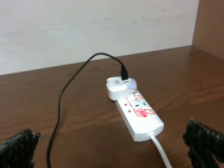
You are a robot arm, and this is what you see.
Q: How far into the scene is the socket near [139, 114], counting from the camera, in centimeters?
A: It's roughly 30.5 centimeters from the lens.
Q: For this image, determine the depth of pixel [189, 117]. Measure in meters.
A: About 0.333 meters.
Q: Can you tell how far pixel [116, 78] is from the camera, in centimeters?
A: Pixel [116, 78] sits about 36.1 centimeters away.
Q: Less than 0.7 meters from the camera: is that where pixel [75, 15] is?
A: Yep
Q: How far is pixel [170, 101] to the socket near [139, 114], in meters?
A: Roughly 0.119 meters.
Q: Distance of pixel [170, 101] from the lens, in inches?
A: 15.0 inches, roughly.
